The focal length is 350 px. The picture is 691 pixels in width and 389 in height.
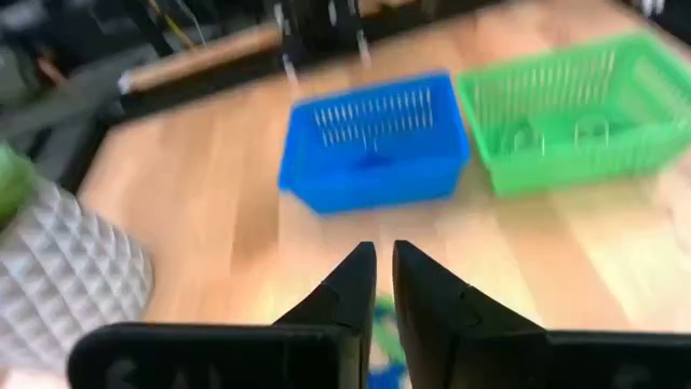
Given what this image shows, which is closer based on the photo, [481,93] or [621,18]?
[481,93]

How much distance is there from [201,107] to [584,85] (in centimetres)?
47.5

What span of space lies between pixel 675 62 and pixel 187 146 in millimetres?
500

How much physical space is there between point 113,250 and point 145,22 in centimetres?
187.6

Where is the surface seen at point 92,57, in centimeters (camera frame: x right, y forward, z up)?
(-204.6, 275.9, 111.9)

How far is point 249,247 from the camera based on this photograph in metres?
0.329

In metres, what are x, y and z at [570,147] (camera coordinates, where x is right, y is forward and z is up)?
(0.151, 0.236, 0.034)

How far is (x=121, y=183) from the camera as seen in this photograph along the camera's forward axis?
44.9cm

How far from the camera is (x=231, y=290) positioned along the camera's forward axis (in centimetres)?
30.5

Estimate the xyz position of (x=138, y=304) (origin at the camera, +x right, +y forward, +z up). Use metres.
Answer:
(-0.187, 0.308, -0.094)

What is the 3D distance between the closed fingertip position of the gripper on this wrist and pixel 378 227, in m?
0.196

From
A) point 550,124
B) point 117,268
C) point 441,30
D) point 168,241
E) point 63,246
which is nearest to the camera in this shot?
point 63,246

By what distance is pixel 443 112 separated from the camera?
32.5 cm

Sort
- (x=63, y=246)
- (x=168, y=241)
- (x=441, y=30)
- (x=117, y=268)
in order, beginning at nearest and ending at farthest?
(x=63, y=246) → (x=117, y=268) → (x=168, y=241) → (x=441, y=30)

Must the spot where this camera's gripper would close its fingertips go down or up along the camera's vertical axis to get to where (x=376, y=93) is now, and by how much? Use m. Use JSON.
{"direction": "up", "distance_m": 0.119}

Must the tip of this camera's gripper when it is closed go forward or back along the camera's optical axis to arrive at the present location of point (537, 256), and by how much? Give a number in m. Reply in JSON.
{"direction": "forward", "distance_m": 0.144}

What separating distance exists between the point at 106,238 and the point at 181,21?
2.145 metres

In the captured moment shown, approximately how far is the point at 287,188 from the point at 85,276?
16.8 cm

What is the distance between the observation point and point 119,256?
11.68 inches

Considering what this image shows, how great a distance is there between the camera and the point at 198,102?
52.1 centimetres

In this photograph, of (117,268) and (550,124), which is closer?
(117,268)

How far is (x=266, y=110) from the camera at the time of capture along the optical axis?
462 mm

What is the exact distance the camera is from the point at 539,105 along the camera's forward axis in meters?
0.325

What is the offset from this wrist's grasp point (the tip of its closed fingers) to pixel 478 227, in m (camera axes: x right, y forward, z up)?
(0.094, 0.171, -0.004)

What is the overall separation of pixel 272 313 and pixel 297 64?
13.31 inches

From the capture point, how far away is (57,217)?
0.254 metres

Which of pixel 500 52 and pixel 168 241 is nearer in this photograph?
pixel 168 241
